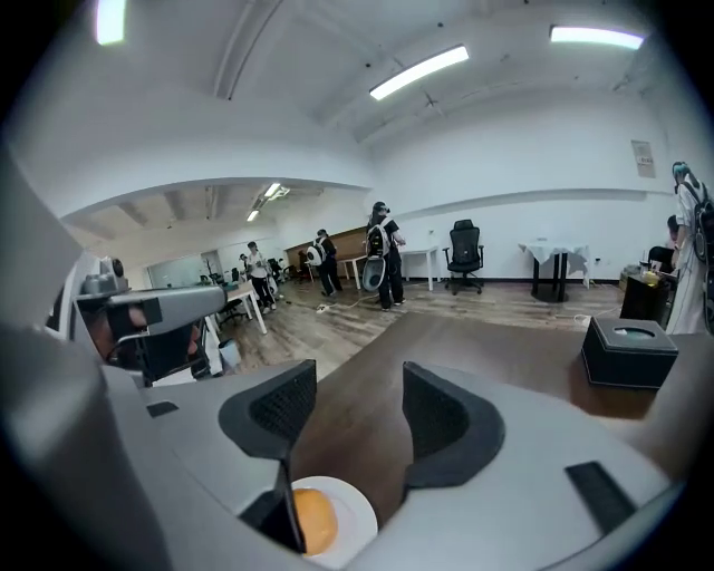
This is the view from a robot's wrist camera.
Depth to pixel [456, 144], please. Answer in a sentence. Pixel [456, 144] lies at roughly 2.27 m from the camera.
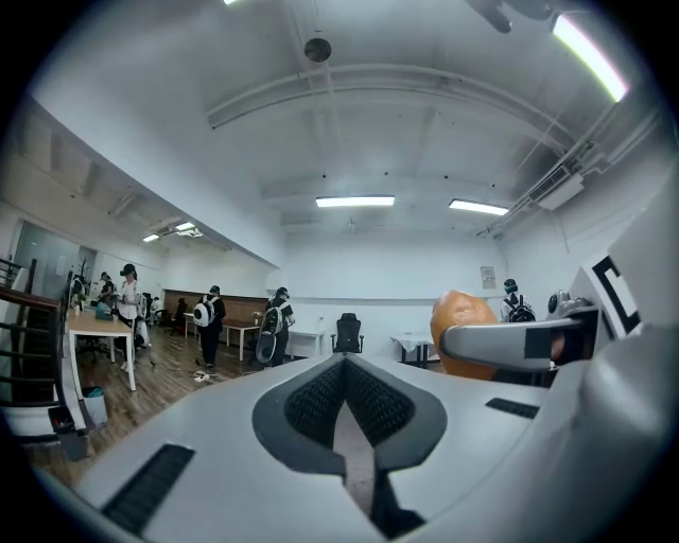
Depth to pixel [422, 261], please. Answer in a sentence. Pixel [422, 261] lies at roughly 3.67 m from the camera.
